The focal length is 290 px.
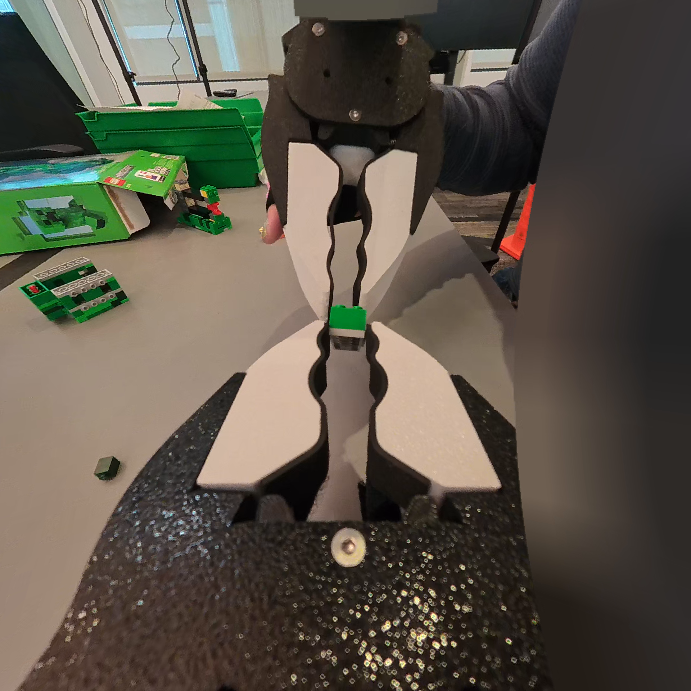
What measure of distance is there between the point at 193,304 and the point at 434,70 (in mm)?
2928

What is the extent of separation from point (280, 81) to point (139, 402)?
223 millimetres

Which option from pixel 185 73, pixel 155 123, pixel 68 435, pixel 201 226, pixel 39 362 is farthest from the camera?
pixel 185 73

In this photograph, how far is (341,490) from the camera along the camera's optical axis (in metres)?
0.167

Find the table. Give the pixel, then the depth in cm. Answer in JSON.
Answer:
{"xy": [209, 358], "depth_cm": 24.7}

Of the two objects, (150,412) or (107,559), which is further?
(150,412)

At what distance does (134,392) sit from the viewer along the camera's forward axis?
22.3 centimetres

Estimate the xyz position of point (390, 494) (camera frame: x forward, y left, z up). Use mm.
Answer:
(74, -11, -38)

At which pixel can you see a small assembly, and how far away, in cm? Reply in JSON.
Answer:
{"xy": [347, 329], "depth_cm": 12.8}

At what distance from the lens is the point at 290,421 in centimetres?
7.8

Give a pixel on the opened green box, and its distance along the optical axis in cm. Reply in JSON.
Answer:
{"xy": [63, 209], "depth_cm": 38.0}

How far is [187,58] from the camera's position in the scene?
3149 mm

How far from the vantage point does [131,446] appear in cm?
19.0

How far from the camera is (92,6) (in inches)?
110.08

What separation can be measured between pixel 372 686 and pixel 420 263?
1.183 ft

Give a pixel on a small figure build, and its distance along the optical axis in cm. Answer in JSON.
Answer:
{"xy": [205, 215], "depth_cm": 44.0}

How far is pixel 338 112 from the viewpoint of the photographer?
14.2 centimetres

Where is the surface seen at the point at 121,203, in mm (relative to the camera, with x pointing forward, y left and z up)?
(404, 312, 198)

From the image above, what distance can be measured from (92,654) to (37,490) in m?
0.204

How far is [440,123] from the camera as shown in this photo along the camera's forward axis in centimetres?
14.9

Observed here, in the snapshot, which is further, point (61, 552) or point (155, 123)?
point (155, 123)
